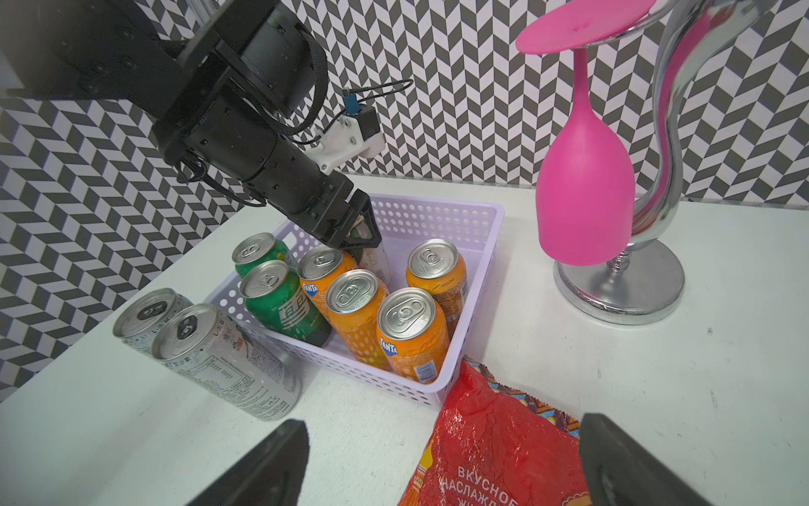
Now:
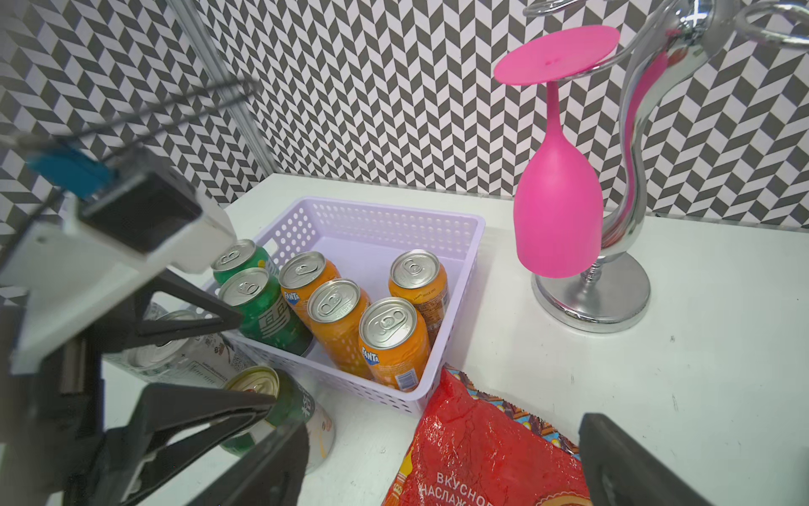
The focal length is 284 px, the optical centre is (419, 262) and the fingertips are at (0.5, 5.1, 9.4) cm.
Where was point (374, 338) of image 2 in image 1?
[392, 329]
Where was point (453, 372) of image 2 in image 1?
[473, 364]
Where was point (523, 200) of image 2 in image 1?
[546, 183]
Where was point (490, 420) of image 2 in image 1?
[512, 414]
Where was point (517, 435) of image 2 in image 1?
[541, 430]
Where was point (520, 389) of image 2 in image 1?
[543, 383]
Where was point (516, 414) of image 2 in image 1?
[540, 409]
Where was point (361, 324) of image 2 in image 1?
[379, 315]
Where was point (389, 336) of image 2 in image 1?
[408, 326]
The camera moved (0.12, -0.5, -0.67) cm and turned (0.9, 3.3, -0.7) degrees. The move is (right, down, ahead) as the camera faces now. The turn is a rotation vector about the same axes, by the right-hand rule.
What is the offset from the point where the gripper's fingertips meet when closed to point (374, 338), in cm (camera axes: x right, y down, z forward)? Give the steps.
Match in image 1: (392, 329)
Lens distortion: small
Without the rotation = (392, 329) rotated by (-0.9, -3.3, 0.7) degrees = (374, 334)
Disparity in y = 334 - 338 = -4 px, too small to triangulate
Depth by eye ≈ 24.9 cm
Right of the camera ≈ -4.0 cm
Down from the camera ≈ 6.3 cm
Offset = (right, down, depth) - fingertips = (-4.0, 6.3, 24.9) - (0.5, 5.1, 9.4) = (-4.5, 1.2, 15.5) cm
Between the fingers? no
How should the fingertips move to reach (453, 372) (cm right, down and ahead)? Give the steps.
Match in image 1: (473, 364)
Lens distortion: small
Without the rotation = (473, 364) rotated by (-0.9, -3.3, 0.7) degrees = (455, 369)
Disparity in y = 369 - 372 = -3 px, too small to triangulate
Depth by eye ≈ 29.4 cm
Right of the camera ≈ 3.5 cm
Down from the camera ≈ 10.7 cm
Offset = (right, down, depth) - fingertips = (3.5, 10.7, 29.4) - (0.5, 5.1, 9.4) = (3.0, 5.6, 20.0) cm
Between the fingers? no
